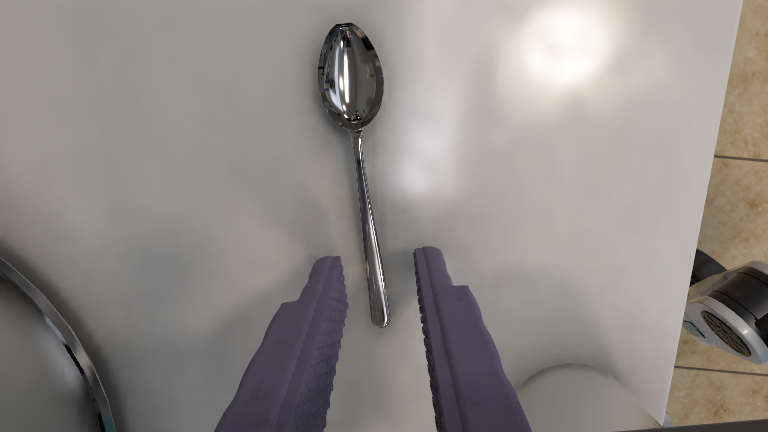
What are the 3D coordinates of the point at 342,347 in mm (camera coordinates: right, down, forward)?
(-20, 65, 236)

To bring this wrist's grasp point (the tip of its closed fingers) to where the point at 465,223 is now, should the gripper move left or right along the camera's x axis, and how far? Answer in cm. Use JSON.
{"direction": "right", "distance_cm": 4.0}

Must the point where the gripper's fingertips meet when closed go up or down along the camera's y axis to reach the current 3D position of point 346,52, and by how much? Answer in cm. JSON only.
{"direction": "up", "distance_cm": 9.9}

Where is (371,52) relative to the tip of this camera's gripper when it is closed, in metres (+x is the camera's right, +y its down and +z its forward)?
(-0.004, -0.097, 0.001)

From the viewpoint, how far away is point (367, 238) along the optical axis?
221 millimetres

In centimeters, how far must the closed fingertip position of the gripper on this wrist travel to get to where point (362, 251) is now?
2.6

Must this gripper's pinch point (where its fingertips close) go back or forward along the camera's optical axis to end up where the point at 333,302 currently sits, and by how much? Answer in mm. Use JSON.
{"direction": "back", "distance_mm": 38}

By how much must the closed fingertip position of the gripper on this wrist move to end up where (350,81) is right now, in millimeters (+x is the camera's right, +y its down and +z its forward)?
(-13, -87, 9)

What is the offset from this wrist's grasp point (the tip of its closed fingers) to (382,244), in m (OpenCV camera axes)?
(0.001, -0.013, 0.022)

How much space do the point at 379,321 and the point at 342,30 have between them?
13.4 cm

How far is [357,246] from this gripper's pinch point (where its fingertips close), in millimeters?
28

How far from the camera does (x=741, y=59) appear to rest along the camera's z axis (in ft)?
3.57

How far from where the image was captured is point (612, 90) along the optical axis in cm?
21.7

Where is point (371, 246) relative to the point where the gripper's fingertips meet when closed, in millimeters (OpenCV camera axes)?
(-4, -12, 16)

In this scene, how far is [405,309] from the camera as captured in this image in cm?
23.3

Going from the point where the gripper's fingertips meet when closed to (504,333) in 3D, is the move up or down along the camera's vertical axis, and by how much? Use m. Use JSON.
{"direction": "down", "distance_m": 0.031}

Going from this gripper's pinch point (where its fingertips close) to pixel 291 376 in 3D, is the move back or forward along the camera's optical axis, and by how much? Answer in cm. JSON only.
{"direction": "back", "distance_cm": 9.0}

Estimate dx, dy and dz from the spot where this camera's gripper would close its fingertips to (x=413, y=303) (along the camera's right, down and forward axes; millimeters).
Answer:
(16, 16, 26)
